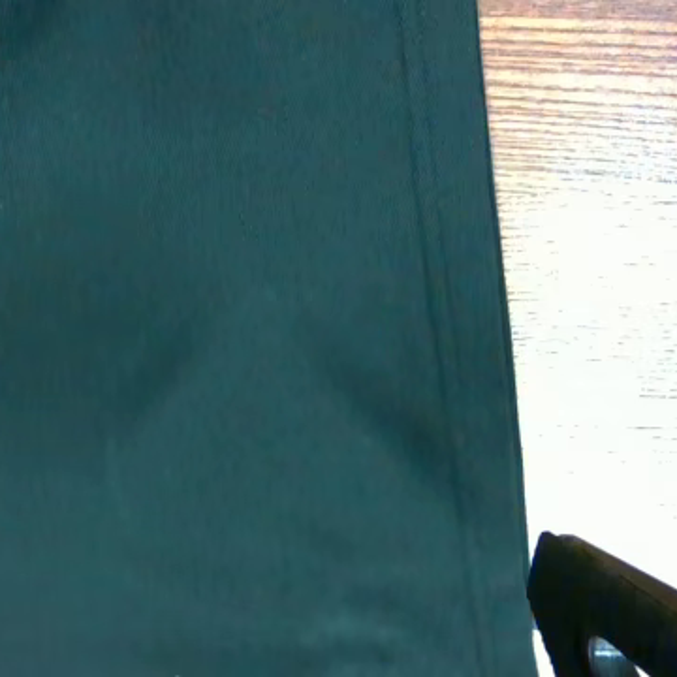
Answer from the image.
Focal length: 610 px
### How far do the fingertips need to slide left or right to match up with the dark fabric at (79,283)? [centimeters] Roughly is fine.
left: 5

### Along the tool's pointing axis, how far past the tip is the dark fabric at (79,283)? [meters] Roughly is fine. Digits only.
0.10

